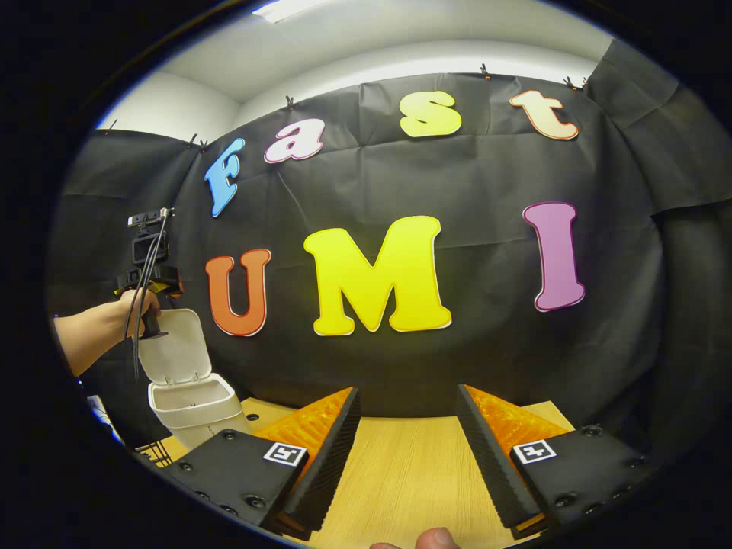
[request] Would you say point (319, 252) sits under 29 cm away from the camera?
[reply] No.
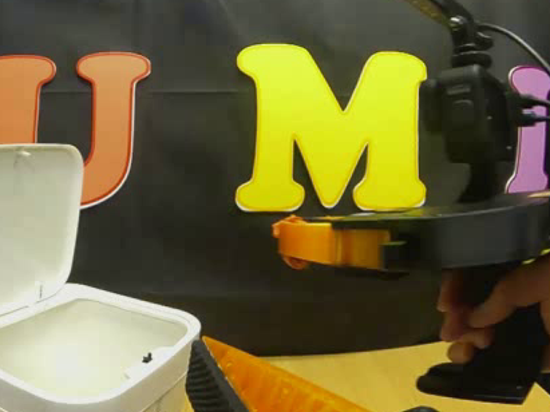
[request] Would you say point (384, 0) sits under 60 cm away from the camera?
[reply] No.
